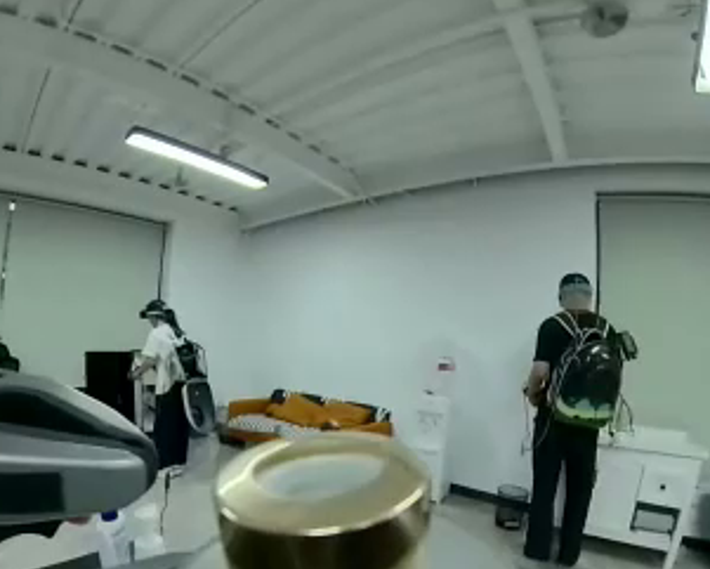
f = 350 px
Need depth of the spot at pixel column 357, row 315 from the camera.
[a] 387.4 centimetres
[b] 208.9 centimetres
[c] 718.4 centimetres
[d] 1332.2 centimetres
a
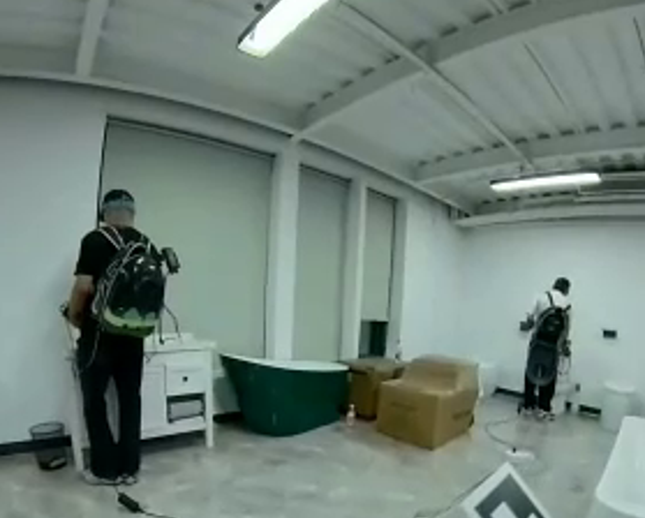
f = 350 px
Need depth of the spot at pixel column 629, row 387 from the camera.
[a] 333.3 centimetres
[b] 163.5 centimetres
a
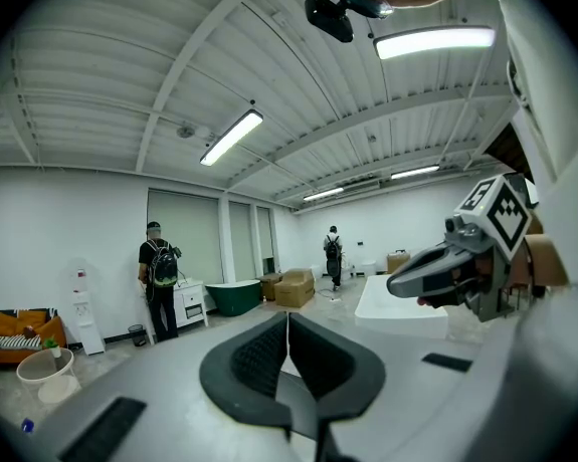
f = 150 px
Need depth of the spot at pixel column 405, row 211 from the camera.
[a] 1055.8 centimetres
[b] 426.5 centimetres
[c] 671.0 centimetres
b
